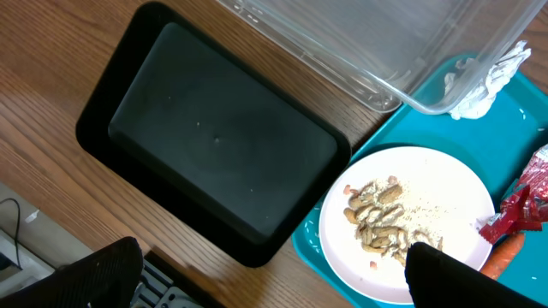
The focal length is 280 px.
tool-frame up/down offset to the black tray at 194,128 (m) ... 0.048 down
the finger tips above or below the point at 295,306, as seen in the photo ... above
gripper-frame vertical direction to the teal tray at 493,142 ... down
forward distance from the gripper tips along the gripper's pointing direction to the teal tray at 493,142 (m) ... 0.205
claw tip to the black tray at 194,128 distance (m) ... 0.268
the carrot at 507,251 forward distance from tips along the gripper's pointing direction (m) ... 0.155
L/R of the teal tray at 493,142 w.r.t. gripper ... right
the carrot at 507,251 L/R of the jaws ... right
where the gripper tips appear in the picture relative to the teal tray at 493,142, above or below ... below
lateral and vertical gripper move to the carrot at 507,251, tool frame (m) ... 0.255 right, 0.156 down
